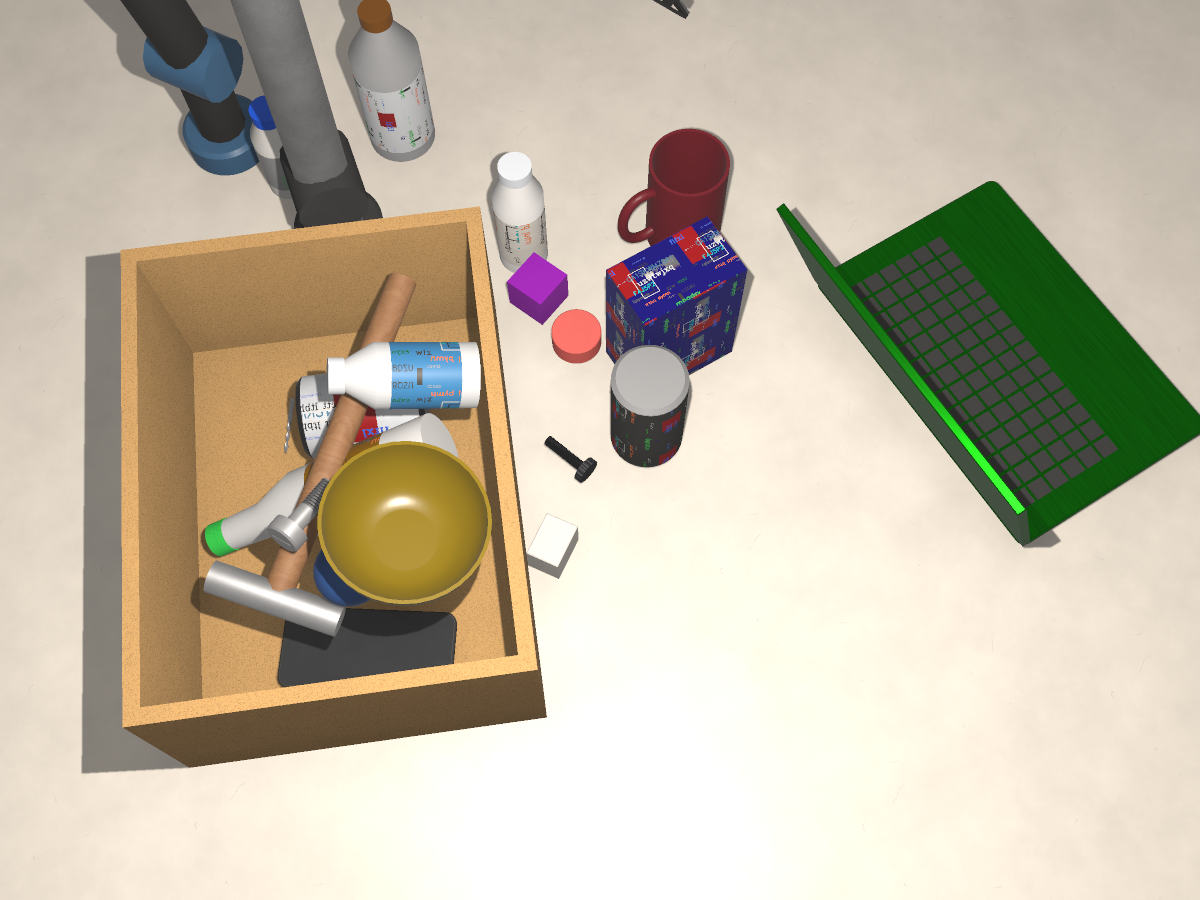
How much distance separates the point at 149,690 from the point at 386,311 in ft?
1.185

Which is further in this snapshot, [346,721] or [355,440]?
[355,440]

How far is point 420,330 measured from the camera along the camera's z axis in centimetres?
128.1

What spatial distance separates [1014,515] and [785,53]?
60.8 cm

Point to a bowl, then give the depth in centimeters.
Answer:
[404,523], 107.9 centimeters

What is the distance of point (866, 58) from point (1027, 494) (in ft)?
1.644

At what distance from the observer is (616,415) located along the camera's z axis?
3.796ft

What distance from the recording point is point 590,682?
1.153 meters

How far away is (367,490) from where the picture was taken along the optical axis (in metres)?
1.073

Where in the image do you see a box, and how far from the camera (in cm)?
(677, 297), 112.3 cm

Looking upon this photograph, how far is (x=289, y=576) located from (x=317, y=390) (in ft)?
0.588

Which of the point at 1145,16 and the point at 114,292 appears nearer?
the point at 114,292

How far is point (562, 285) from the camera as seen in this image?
4.159ft

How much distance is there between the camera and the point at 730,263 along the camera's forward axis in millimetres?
1135

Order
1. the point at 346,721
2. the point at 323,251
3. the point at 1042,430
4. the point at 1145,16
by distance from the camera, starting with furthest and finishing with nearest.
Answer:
the point at 1145,16 → the point at 1042,430 → the point at 323,251 → the point at 346,721

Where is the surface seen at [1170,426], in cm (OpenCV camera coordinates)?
(51.9, -2.1, 123.0)

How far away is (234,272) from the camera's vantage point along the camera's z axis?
115.6 centimetres

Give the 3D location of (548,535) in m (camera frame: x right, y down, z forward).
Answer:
(-0.044, 0.074, 1.167)

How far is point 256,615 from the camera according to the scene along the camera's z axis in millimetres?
1174
